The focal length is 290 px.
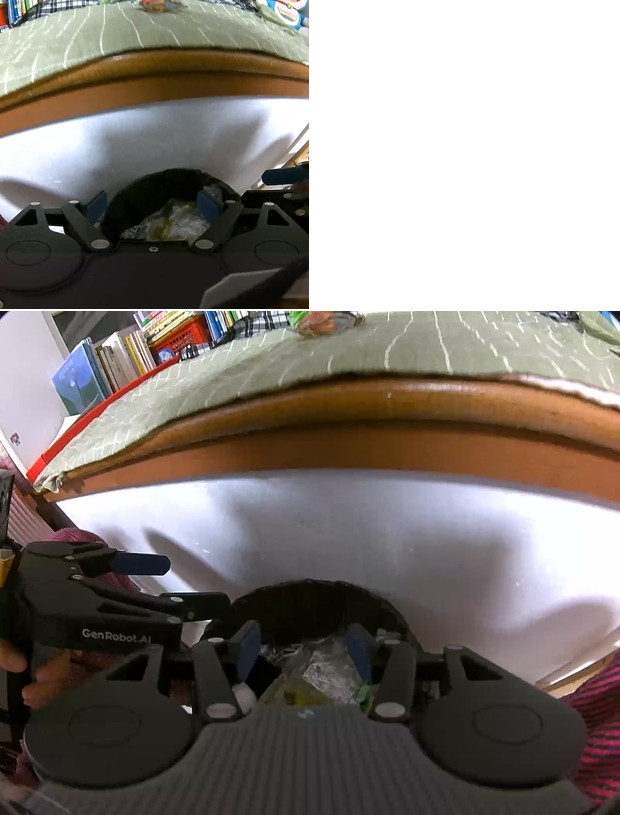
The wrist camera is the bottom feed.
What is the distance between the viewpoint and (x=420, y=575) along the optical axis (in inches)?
11.50

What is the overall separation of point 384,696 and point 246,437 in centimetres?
18.5

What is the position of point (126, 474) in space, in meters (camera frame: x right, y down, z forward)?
(-0.226, -0.106, 0.300)

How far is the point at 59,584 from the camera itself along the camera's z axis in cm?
11.6

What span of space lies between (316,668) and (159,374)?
57.8 centimetres

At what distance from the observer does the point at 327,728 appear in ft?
0.17

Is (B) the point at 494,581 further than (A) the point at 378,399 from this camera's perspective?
Yes

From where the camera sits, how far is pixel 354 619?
372mm

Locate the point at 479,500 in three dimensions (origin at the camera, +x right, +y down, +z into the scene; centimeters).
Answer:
(13.3, -4.5, 19.2)

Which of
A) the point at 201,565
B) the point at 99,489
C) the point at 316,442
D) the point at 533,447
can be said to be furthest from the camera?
the point at 201,565

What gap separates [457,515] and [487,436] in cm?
9.7

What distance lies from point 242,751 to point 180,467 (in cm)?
26.7

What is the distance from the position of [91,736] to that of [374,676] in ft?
0.27

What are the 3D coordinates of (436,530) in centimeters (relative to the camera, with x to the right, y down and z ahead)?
(11.3, -2.4, 23.5)

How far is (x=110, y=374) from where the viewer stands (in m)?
0.55

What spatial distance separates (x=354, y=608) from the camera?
1.193 feet

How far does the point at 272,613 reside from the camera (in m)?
0.41

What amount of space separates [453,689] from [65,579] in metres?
0.19

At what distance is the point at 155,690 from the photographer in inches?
2.28

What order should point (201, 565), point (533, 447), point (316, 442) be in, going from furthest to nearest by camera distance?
point (201, 565), point (316, 442), point (533, 447)

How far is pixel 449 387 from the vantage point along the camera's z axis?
10.5cm

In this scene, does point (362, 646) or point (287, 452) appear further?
point (287, 452)
